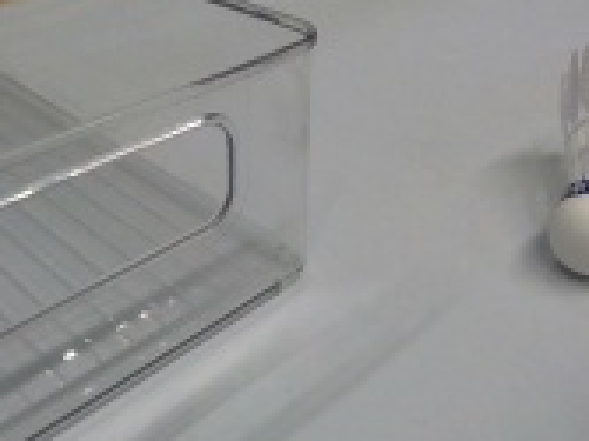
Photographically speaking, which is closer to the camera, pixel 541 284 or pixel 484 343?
pixel 484 343

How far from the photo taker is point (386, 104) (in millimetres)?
335

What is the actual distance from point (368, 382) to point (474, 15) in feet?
0.94

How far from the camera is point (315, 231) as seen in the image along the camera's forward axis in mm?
257

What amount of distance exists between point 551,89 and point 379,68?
0.08m

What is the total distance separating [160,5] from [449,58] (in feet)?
0.61

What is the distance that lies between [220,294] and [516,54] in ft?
0.79

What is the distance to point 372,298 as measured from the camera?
229 mm

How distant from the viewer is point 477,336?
8.52 inches

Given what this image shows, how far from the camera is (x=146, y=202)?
26.5 cm

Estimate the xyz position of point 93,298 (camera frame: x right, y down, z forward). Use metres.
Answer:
(-0.046, 0.018, 0.176)

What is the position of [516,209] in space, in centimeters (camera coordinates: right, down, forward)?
(7.7, -0.4, 26.9)

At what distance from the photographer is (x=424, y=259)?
0.24 meters

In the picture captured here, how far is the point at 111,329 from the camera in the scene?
0.19m

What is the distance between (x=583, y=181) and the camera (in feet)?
0.77

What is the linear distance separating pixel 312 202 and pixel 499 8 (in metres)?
0.23

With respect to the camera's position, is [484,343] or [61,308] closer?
[61,308]

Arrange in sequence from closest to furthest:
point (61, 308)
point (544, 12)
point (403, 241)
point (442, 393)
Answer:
point (61, 308), point (442, 393), point (403, 241), point (544, 12)

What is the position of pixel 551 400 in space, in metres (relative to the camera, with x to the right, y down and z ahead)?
(0.065, 0.045, 0.198)

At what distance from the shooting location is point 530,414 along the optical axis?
19.4 centimetres

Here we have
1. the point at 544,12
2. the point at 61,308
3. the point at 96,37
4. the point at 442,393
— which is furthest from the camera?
the point at 544,12

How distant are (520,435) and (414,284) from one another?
0.06m

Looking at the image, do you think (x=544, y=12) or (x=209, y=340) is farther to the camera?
(x=544, y=12)
